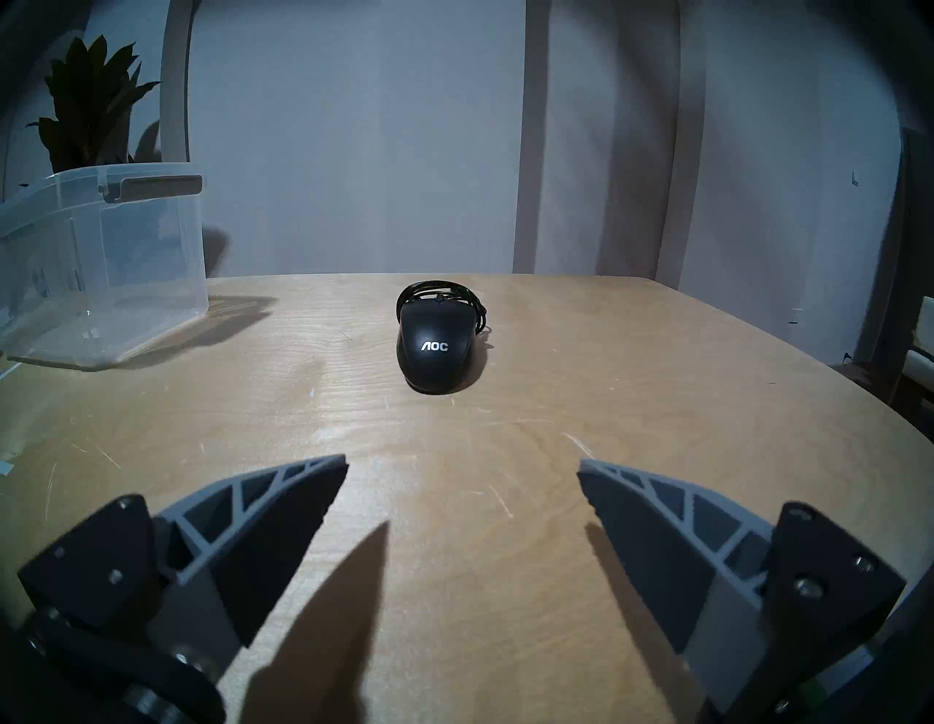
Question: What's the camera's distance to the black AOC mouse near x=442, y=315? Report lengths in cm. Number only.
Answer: 25.2

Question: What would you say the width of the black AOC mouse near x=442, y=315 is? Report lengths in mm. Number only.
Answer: 53

